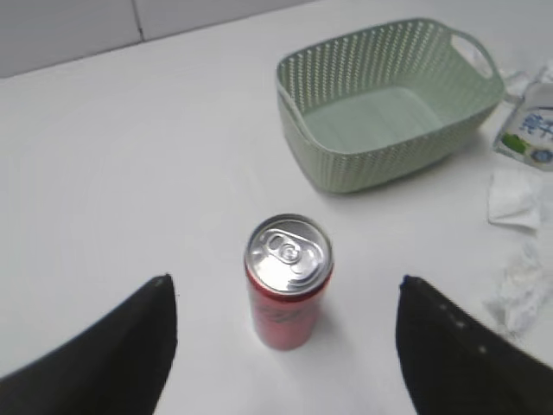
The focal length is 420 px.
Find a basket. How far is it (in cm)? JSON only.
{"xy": [380, 161], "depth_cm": 40.5}
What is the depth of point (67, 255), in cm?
38.4
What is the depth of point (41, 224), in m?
0.398
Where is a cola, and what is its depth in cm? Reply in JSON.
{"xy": [288, 284], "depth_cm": 23.2}
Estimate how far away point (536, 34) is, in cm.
63.4
